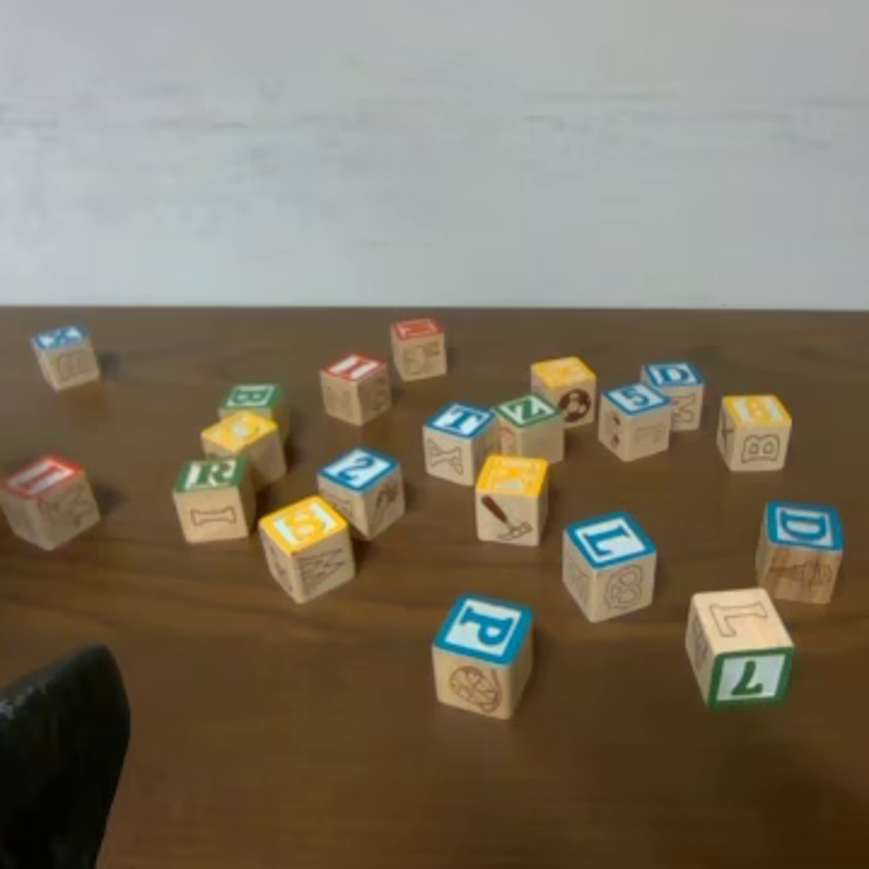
left or right for the block at x=481, y=652
Options: left | right
left

distance camera the block at x=481, y=652
Options: 28.0 cm | 16.7 cm | 9.9 cm
28.0 cm

